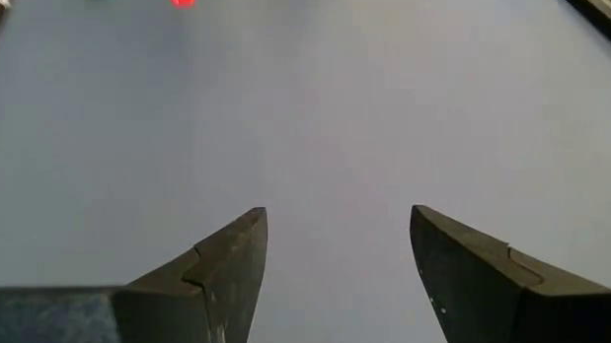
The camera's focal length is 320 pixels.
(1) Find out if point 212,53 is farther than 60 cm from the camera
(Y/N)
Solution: N
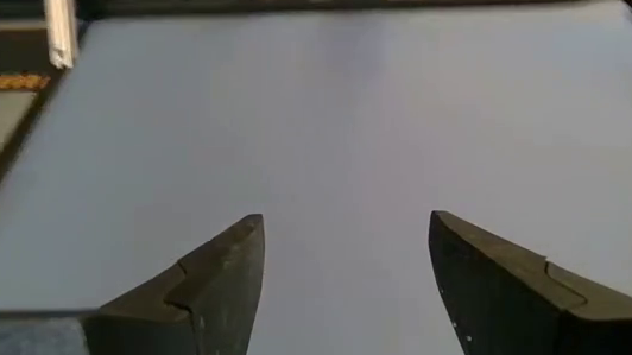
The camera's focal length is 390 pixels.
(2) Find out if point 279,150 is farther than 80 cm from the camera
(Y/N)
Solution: N
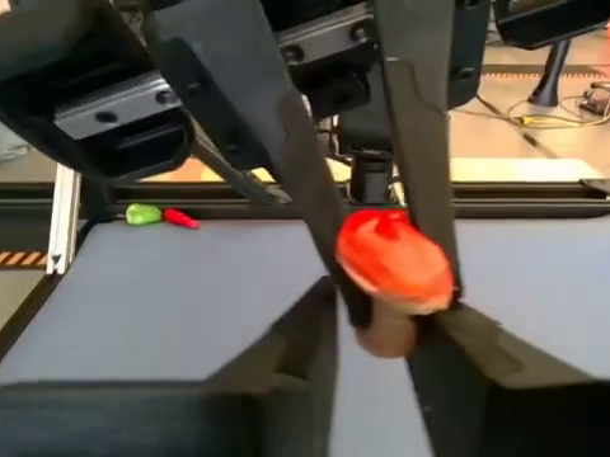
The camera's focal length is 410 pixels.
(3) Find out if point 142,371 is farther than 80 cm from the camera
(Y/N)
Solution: N
